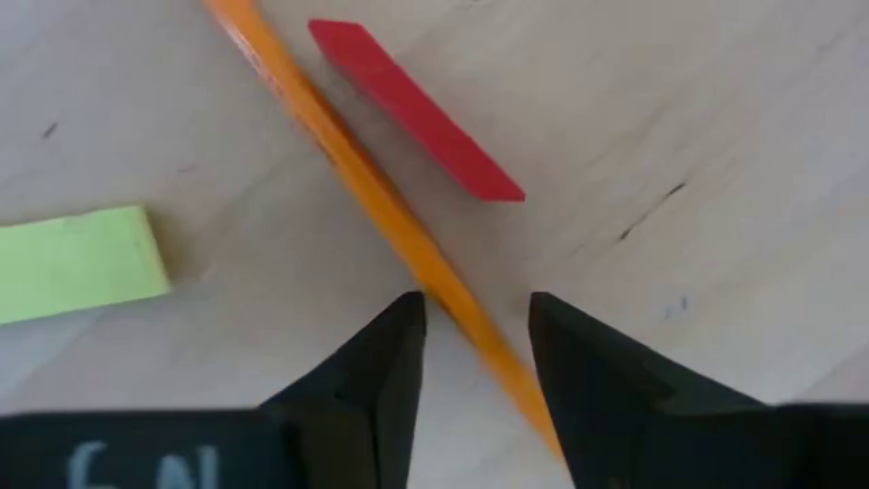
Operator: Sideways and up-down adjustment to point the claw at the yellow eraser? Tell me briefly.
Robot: Approximately 0.08 m left and 0.02 m up.
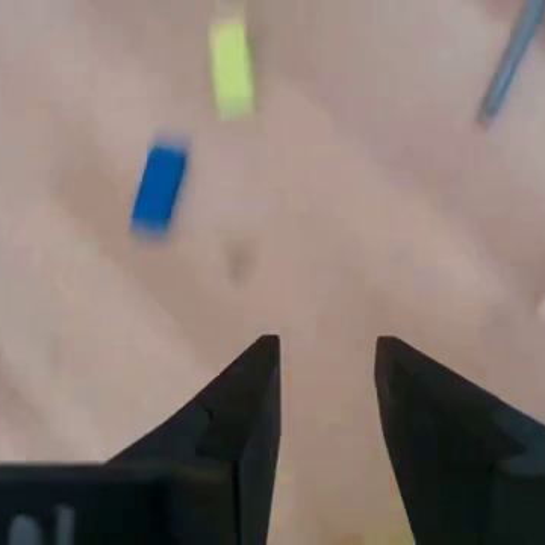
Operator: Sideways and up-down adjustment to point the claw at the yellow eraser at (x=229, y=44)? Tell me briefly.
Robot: Approximately 0.04 m left and 0.08 m up.
